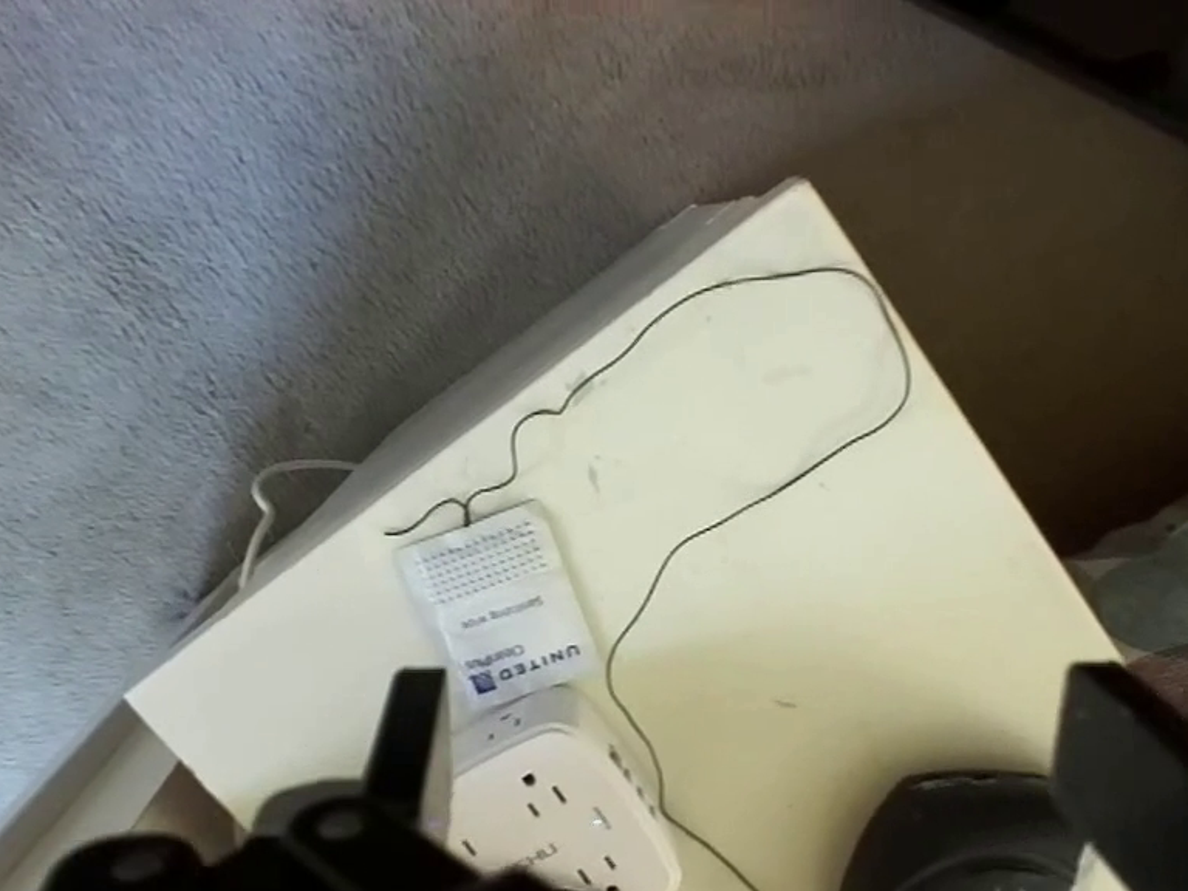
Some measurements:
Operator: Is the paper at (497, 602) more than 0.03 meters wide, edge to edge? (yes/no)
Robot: yes
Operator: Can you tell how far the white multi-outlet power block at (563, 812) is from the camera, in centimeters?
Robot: 46.5 centimeters
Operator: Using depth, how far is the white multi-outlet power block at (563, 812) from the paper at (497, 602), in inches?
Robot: 3.6 inches
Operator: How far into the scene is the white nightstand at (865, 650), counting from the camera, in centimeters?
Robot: 48.2 centimeters
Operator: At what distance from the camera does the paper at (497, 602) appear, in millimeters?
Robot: 476 millimeters
